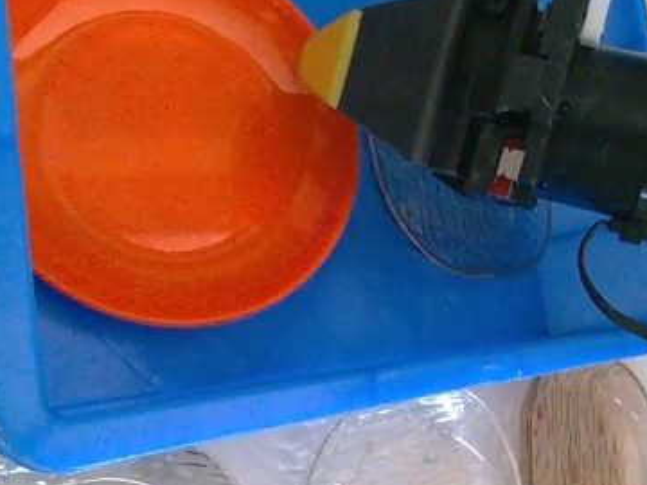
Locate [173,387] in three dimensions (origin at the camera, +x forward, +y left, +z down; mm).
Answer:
(268, 58, 56)

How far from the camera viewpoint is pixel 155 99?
276mm

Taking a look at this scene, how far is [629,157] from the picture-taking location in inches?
8.98

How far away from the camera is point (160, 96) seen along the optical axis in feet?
0.911

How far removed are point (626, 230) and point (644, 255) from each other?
15.9 centimetres

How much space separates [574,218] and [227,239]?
23.2cm

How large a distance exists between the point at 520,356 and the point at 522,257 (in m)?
0.174

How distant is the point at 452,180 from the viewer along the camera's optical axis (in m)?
0.264

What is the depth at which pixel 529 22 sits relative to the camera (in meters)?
0.232

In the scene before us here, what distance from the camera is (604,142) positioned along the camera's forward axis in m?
0.229

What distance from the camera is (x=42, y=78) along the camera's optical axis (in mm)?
250

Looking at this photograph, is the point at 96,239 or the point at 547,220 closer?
the point at 96,239

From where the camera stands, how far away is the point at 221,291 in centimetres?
26.8

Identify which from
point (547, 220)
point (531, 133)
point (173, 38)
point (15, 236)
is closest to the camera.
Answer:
point (15, 236)

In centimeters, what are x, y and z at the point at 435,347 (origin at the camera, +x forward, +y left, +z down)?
(36.5, -5.8, 5.5)

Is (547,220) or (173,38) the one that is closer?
(173,38)

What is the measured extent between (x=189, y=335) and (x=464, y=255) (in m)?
0.175

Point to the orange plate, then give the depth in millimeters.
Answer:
(164, 141), 275 millimeters
